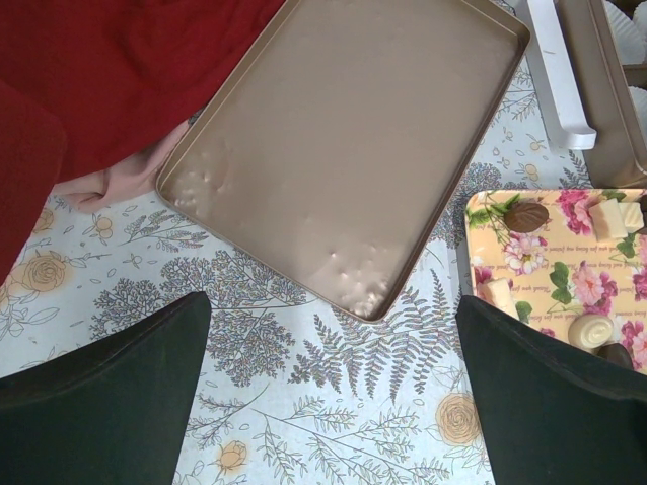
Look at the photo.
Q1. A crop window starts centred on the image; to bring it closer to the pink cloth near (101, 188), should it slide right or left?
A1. left

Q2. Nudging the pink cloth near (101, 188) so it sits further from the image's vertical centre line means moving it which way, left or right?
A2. left

